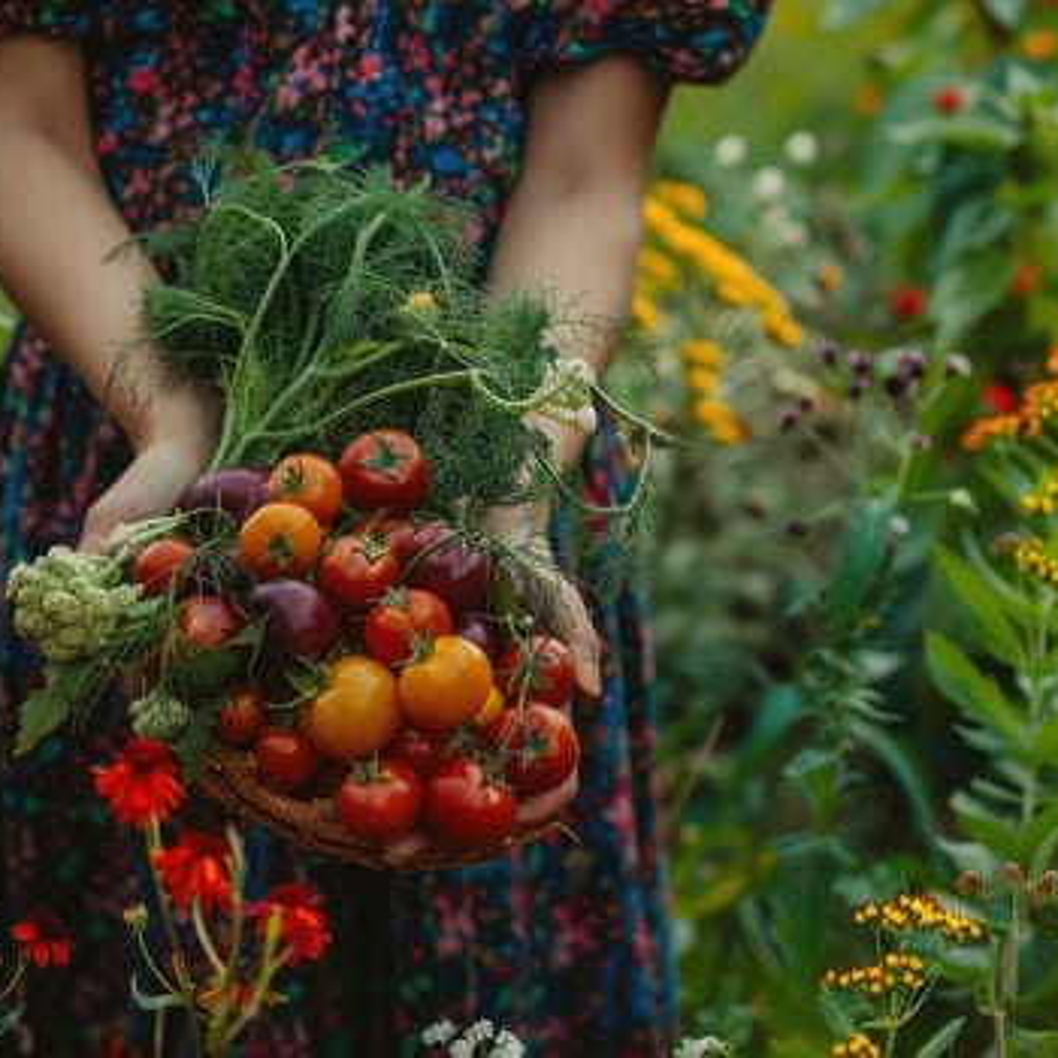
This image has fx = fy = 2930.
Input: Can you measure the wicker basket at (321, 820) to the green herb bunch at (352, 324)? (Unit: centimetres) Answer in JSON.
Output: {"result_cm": 25.2}
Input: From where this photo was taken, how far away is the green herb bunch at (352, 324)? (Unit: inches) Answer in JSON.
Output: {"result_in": 55.0}
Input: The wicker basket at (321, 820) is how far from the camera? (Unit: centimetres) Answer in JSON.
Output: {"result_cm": 128.4}
